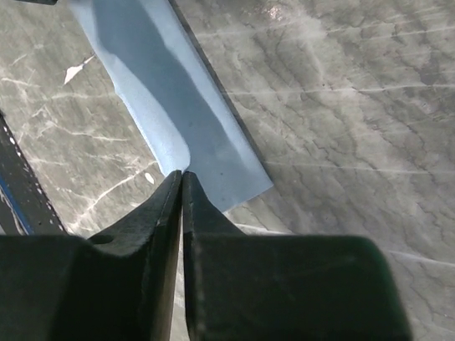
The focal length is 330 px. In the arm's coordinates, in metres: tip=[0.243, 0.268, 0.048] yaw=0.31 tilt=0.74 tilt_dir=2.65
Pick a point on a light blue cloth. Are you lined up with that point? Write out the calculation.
Light blue cloth: pixel (186, 123)
Where the gripper would land if lowered straight down: (219, 152)
Gap right in the image ~ -0.021 m
Gap up in the image ~ 0.013 m
Image right, in the arm's axes = (cos(yaw), sin(yaw)) = (cos(0.31), sin(0.31)) = (0.952, 0.305)
Image up, in the arm's axes = (-sin(yaw), cos(yaw)) = (-0.305, 0.952)
Move = gap right * image right + gap up * image up = -0.021 * (0.952, 0.305) + 0.013 * (-0.305, 0.952) = (-0.024, 0.006) m
Goal = tip + move = (0.243, 0.268) + (-0.024, 0.006) = (0.219, 0.274) m
Length of the move = sqrt((-0.024)**2 + 0.006**2) = 0.025 m
Lined up (within 0.02 m)? 0.025 >= 0.02, so no
